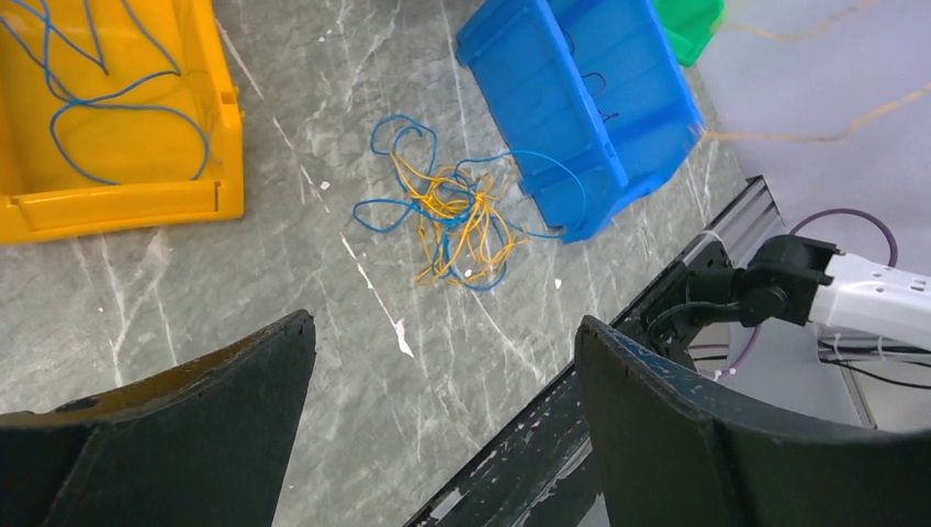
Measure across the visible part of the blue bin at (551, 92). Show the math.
Physical size ≈ 17.5 cm
Opposite edges: (504, 136), (672, 53)
Apparent size = sqrt((672 - 504)^2 + (136 - 53)^2) = 187 px
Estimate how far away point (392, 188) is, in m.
0.396
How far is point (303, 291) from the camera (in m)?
0.347
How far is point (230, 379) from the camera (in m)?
0.094
